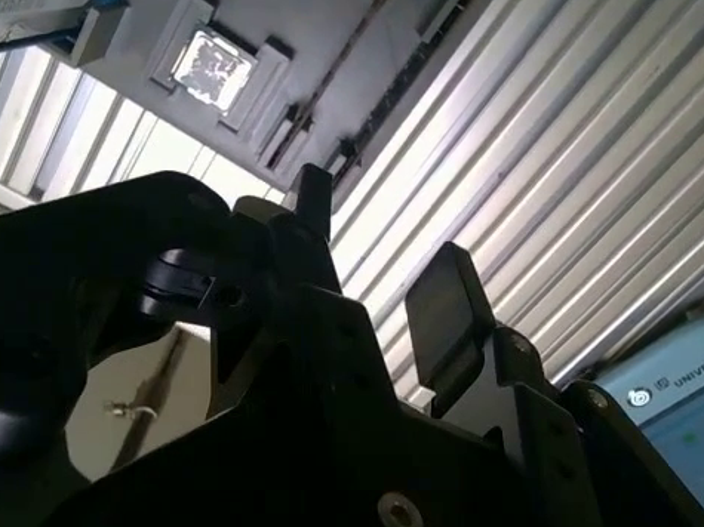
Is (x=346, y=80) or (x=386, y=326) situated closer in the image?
(x=346, y=80)

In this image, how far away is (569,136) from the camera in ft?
1.152

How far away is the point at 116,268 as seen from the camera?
0.284ft

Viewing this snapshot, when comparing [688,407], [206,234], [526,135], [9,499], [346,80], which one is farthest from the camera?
[688,407]

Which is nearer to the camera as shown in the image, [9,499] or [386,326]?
[9,499]

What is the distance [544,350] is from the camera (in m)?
0.428

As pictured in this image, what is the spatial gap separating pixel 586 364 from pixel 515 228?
0.429 ft

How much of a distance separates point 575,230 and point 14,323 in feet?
1.189

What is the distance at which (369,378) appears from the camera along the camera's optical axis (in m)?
0.082

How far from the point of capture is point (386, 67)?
32.3cm

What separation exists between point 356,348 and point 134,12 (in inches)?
11.59

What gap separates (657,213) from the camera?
0.373 metres

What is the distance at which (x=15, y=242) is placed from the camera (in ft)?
0.266

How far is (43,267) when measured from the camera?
8.0 centimetres

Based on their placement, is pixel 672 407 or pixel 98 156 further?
pixel 672 407

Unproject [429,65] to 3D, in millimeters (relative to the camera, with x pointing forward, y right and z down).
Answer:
(323, 43, -110)

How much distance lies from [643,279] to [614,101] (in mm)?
129

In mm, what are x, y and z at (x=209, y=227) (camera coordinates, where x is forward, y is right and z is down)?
(104, -25, -6)

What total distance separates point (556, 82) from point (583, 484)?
30.0 centimetres

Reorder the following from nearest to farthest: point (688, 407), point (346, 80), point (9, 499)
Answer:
point (9, 499) < point (346, 80) < point (688, 407)

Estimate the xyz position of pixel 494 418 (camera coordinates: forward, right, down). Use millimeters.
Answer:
(99, 24, 26)

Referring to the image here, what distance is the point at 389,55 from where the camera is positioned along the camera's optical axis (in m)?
0.320
